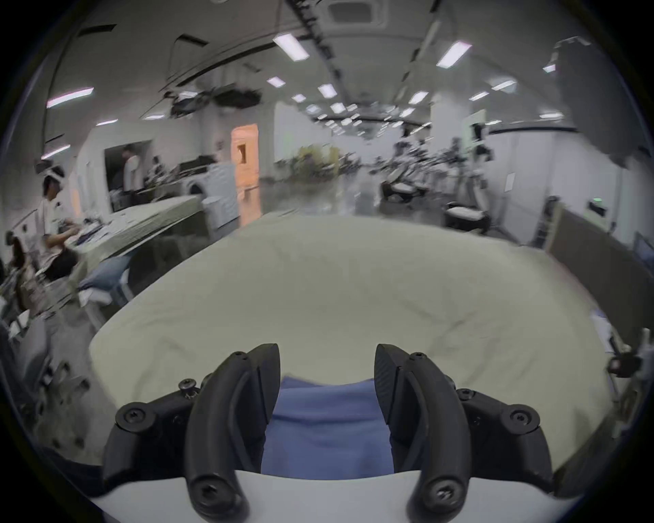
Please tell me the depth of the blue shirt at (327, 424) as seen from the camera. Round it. 21 centimetres.
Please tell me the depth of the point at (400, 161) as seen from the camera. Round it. 326 centimetres.
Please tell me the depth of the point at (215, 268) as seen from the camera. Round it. 61 centimetres.
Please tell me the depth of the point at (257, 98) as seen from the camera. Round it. 511 centimetres.
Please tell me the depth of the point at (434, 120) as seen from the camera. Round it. 411 centimetres.
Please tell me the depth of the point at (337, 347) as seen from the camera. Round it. 34 centimetres.
